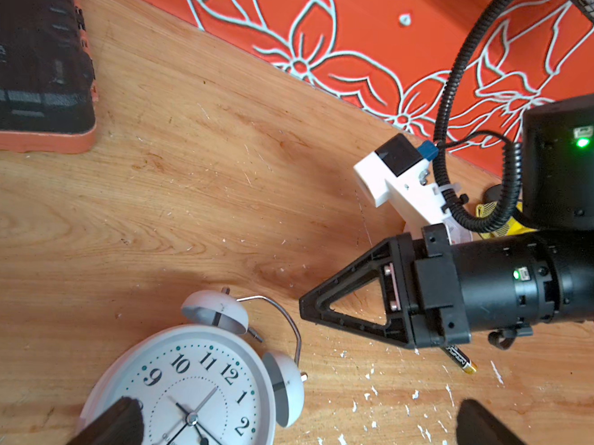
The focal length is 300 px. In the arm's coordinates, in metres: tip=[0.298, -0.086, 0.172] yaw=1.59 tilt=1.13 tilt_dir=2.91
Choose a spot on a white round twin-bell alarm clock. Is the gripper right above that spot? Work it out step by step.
White round twin-bell alarm clock: pixel (192, 421)
Going straight down, the gripper lands at: (219, 437)
Offset right in the picture ≈ -0.017 m
Offset up in the picture ≈ 0.007 m
Picture right, in the arm's axes = (cos(yaw), sin(yaw)) = (cos(1.59), sin(1.59)) = (-0.019, 1.000)
Picture up, in the arm's axes = (-sin(yaw), cos(yaw)) = (-1.000, -0.019)
Move = offset right × picture right + offset up × picture up = -0.017 × (-0.019, 1.000) + 0.007 × (-1.000, -0.019) = (-0.007, -0.017) m
Target = tip + move = (0.298, -0.086) + (-0.007, -0.017) = (0.291, -0.103) m
Distance to move = √((-0.007)² + (-0.017)²) = 0.018 m
Lined up (within 0.02 m)? 0.018 < 0.02, so yes
